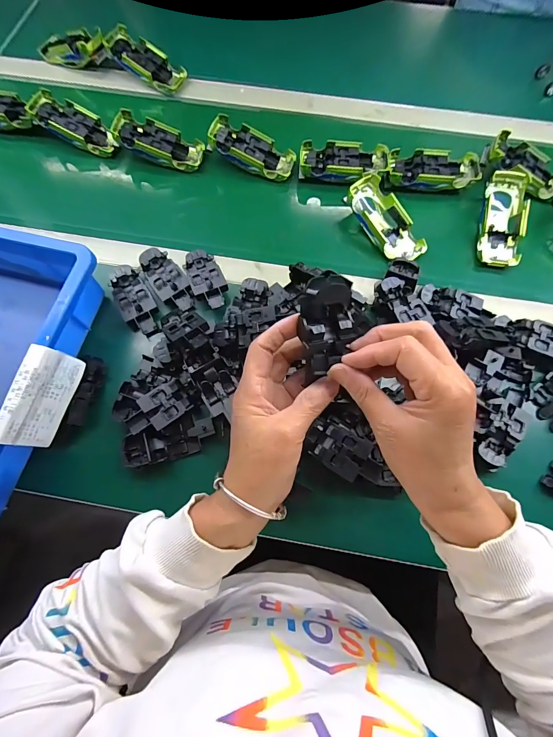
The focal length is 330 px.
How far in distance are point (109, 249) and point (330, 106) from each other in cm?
45.0

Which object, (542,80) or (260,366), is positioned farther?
(542,80)

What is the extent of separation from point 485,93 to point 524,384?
0.60 meters

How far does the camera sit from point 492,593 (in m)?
0.23

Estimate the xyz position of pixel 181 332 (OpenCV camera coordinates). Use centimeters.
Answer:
(-10.7, -4.1, 37.5)

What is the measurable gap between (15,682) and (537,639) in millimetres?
350

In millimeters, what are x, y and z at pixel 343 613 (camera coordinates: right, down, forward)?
(69, 254, 343)

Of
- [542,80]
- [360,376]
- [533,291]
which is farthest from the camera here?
[542,80]

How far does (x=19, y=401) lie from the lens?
0.33m

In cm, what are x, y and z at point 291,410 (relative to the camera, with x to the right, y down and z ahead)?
(1.1, 3.1, 24.4)

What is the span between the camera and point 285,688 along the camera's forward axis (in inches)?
8.48

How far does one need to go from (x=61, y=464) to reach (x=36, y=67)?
72.9 cm

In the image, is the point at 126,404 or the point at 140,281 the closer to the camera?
the point at 126,404

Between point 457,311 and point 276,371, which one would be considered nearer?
point 276,371

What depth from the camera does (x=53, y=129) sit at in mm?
519

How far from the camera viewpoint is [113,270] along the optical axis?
0.44m

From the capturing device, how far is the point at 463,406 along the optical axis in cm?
20.8

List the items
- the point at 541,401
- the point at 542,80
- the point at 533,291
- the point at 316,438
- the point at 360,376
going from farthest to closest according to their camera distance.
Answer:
the point at 542,80 > the point at 533,291 > the point at 541,401 > the point at 316,438 > the point at 360,376

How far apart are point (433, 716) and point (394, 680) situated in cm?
2.8

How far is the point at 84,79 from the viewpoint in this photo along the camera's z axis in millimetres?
612

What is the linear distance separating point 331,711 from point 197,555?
0.12 metres

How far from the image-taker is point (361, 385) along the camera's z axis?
0.24m

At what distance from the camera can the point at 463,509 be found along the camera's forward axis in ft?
0.72
